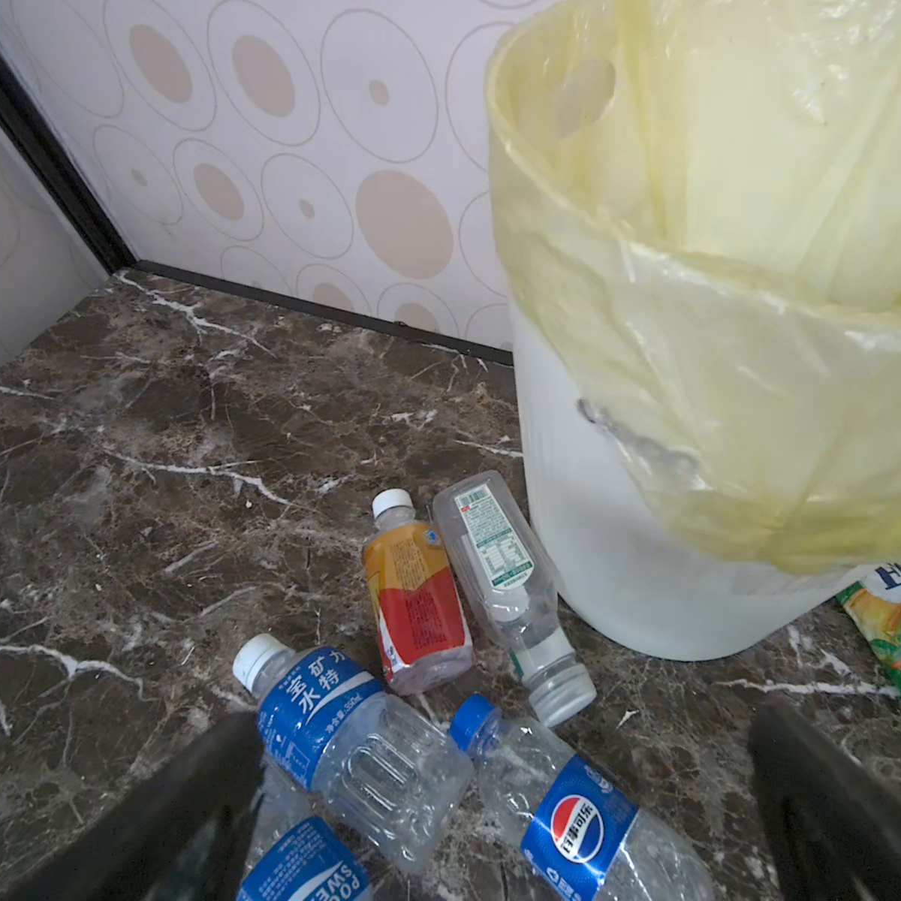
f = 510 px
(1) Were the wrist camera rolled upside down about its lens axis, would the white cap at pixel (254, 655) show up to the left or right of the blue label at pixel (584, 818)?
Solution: right
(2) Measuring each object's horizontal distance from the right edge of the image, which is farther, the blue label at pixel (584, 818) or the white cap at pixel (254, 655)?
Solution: the white cap
